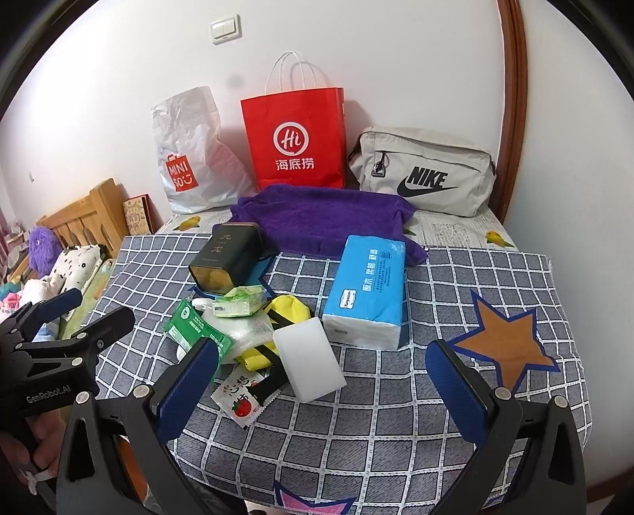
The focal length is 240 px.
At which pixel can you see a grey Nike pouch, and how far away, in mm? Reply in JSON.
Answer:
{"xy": [426, 176], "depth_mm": 481}

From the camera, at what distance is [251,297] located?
0.941 feet

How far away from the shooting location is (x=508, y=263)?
354 millimetres

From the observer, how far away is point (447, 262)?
376 mm

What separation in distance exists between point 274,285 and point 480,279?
34.0 centimetres

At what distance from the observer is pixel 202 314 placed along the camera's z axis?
29.3 centimetres

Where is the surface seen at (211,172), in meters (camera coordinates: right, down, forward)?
(-0.264, -0.231, 0.506)

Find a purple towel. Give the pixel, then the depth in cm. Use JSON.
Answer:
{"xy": [321, 218], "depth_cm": 50.9}

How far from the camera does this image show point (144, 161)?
0.681 meters

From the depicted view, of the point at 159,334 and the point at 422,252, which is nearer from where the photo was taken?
the point at 159,334

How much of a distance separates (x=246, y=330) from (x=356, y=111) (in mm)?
597

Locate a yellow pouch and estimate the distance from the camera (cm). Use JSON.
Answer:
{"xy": [287, 309], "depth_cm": 30.6}

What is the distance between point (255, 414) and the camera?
0.227m

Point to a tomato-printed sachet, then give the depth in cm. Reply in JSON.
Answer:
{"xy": [238, 398], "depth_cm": 23.9}

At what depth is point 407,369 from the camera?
25.3 centimetres

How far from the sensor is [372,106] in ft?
1.755

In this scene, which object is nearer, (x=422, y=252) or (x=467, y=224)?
(x=422, y=252)

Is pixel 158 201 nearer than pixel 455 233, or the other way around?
pixel 455 233

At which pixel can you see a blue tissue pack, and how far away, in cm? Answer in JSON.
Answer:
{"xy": [367, 291], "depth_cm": 27.6}

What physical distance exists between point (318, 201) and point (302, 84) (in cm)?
33.7

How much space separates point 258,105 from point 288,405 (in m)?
0.583

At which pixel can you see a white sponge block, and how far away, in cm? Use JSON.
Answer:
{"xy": [309, 361], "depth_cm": 23.5}

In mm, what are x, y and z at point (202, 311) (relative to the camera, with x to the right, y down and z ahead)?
(-164, 58, 305)
